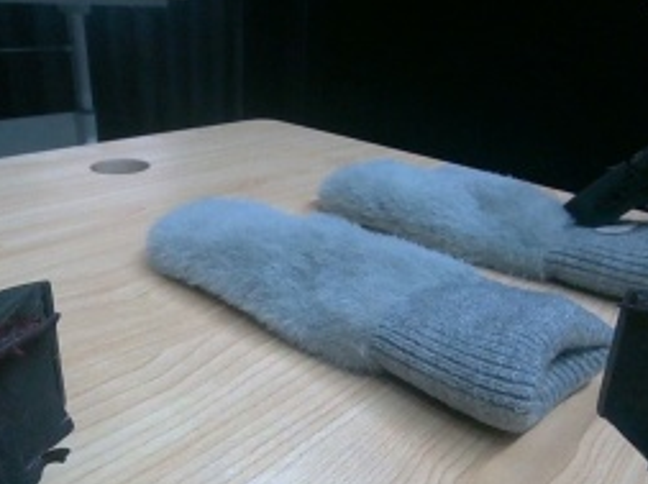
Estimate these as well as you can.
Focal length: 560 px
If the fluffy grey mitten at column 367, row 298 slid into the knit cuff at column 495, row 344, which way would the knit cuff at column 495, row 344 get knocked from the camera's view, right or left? Right
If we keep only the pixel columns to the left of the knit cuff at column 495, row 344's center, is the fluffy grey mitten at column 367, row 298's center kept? Yes
